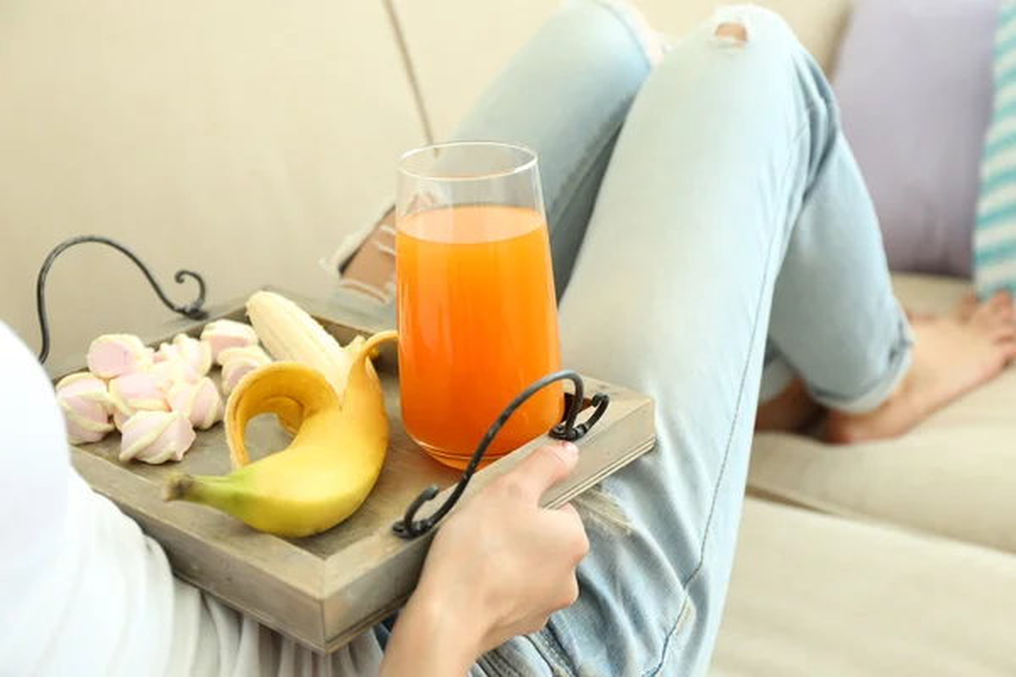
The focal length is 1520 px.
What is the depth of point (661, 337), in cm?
87.5
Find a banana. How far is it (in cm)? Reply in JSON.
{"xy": [310, 456], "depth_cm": 71.1}
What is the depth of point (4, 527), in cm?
55.9
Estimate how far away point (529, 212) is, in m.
0.74
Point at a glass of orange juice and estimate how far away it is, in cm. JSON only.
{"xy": [474, 298], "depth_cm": 72.2}
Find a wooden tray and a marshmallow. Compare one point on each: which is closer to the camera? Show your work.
Wooden tray: at (349, 550), depth: about 66.4 cm
Marshmallow: at (156, 437), depth: about 77.7 cm
Depths: 66.4 < 77.7
Closer: wooden tray
